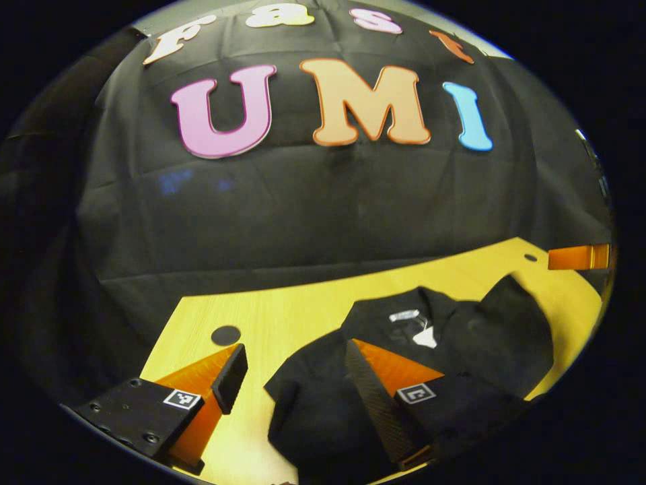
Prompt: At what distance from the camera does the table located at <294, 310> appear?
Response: around 35.8 cm

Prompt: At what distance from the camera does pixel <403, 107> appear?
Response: around 42.6 cm

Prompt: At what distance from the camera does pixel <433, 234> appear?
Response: around 59.1 cm

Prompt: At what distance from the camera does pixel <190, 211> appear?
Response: around 47.0 cm

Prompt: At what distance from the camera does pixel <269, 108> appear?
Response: around 39.9 cm

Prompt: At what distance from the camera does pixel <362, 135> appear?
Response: around 45.6 cm

